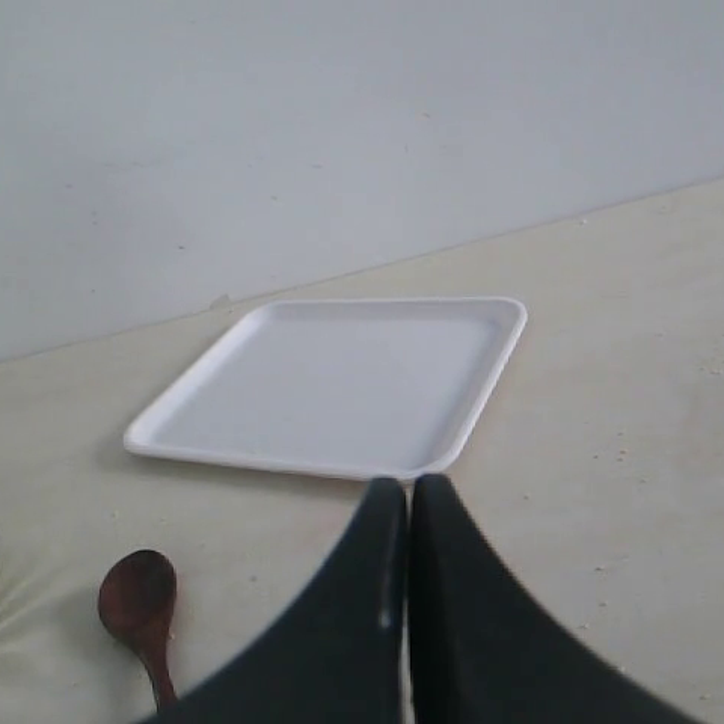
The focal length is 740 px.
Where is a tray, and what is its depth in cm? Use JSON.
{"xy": [341, 377], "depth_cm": 54.2}
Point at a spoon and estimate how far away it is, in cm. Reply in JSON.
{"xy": [141, 596], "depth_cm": 38.9}
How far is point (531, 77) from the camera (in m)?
0.61
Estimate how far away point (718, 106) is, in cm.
63.1
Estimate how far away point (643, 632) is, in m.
0.31
